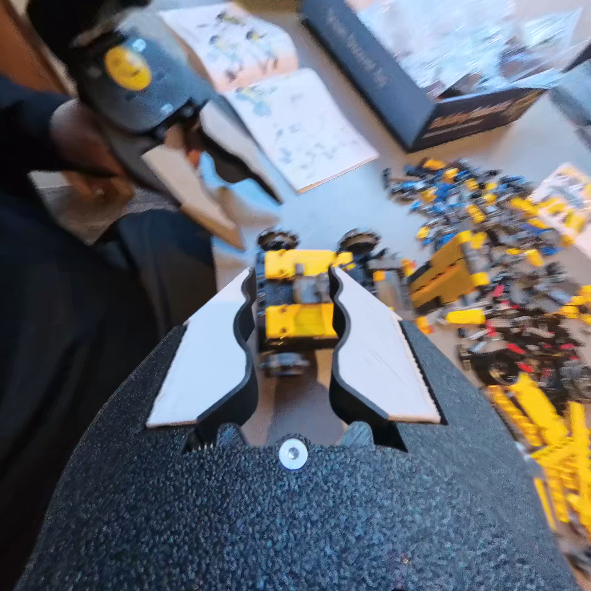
The point at (x=14, y=386) lies at roughly 14.5cm from the camera.
The point at (x=215, y=131) lies at roughly 20.8cm from the camera.
The point at (x=176, y=341) lies at roughly 8.5cm from the camera.
The point at (x=170, y=280) lies at roughly 32.2cm from the camera.
